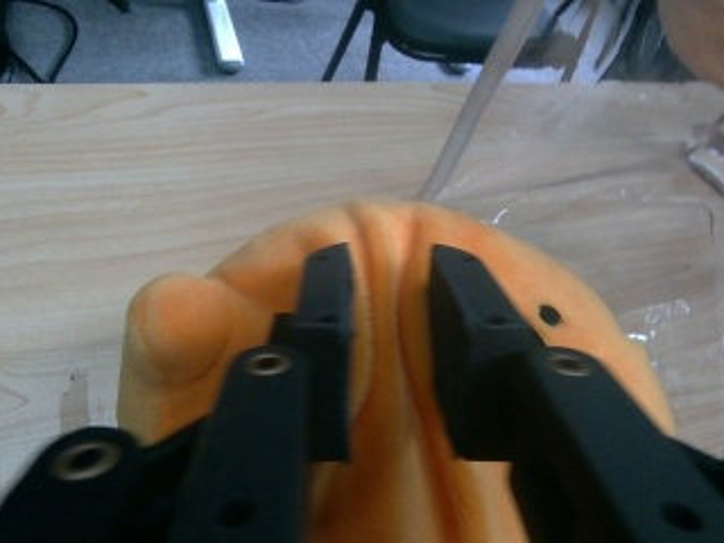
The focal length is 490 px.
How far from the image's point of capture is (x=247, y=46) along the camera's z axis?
1.469 meters

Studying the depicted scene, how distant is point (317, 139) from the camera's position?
0.986 feet

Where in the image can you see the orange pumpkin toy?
(397, 374)

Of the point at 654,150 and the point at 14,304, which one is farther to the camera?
the point at 654,150

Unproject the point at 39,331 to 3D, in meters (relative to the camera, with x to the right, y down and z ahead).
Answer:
(-0.128, 0.024, 0.189)

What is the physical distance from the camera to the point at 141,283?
21.2 cm

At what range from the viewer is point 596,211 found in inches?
12.36

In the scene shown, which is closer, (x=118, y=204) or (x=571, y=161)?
(x=118, y=204)

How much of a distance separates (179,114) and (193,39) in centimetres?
134.4

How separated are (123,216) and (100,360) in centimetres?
7.8

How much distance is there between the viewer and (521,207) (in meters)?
0.300

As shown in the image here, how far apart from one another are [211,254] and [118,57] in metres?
1.352

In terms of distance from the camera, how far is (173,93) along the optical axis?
0.976ft

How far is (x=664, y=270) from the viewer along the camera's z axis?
29.3cm

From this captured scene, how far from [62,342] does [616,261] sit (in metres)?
0.286

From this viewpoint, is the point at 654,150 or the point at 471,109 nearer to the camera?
the point at 471,109

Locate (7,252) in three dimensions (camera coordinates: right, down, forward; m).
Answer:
(-0.155, -0.008, 0.207)

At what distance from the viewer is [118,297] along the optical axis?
206 millimetres
